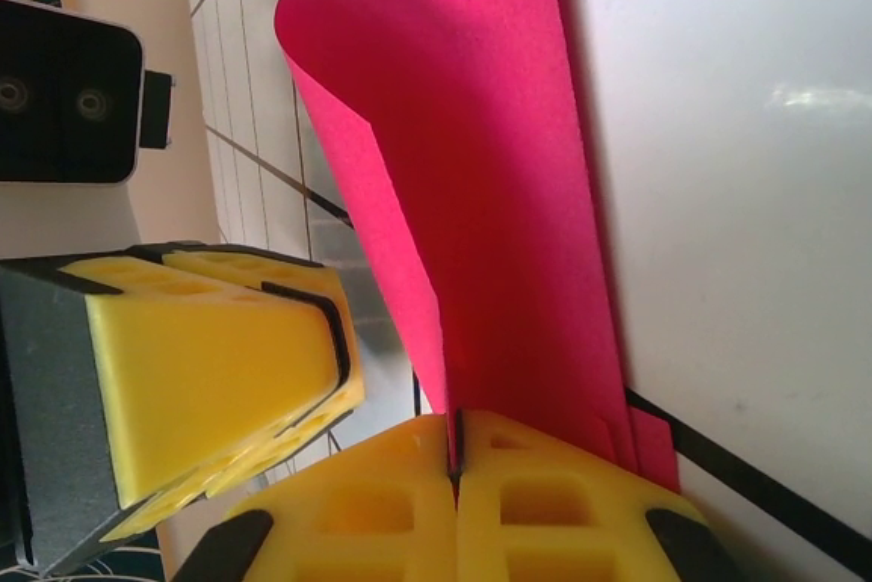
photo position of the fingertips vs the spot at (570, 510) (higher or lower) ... higher
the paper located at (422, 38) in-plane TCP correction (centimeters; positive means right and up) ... [-1, +6]
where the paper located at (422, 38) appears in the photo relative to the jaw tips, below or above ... above
